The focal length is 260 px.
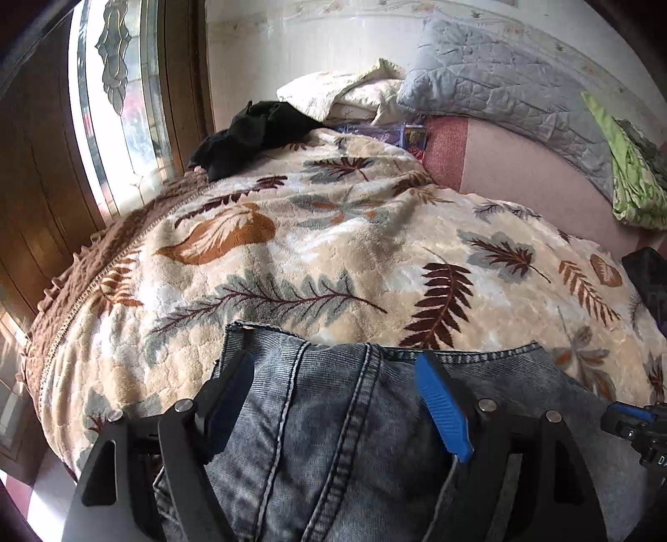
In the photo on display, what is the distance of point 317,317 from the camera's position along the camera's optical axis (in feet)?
0.74

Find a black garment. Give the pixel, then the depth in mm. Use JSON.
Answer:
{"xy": [254, 134], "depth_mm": 497}

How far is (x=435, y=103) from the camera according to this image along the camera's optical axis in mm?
437

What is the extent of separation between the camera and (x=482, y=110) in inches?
15.74

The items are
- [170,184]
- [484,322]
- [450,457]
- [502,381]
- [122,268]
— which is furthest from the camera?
[170,184]

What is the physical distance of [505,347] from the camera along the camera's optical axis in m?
0.20

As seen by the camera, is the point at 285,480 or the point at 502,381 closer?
the point at 285,480

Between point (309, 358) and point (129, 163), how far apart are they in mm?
946

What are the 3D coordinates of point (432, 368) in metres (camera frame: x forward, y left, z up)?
(0.100, -0.043, -0.035)

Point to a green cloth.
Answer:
(630, 175)

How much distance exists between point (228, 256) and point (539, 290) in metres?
0.40

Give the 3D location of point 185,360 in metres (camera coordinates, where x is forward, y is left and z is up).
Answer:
(0.183, 0.123, -0.061)

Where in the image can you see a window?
(121, 96)

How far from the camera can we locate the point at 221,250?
27.6 centimetres

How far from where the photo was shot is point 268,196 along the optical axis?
1.297ft

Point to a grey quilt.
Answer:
(509, 88)

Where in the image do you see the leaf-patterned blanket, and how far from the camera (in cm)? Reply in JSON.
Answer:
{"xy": [317, 250], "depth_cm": 27.5}

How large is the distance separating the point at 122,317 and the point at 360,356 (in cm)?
24.9

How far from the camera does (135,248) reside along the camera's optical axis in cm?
29.3

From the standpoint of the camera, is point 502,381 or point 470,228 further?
point 470,228

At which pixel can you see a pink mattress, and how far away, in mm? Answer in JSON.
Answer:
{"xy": [513, 167], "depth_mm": 432}

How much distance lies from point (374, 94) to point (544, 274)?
0.52 meters

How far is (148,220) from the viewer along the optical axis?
1.154 feet
